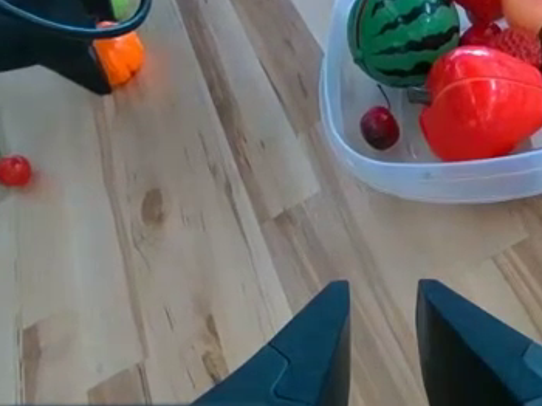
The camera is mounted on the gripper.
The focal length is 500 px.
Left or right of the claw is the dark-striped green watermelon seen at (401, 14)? Right, that's it.
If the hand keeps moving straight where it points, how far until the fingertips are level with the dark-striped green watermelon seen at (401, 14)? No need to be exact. Estimated 20cm.
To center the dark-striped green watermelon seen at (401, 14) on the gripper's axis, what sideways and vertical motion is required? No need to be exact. Shift 2cm right and 6cm up.
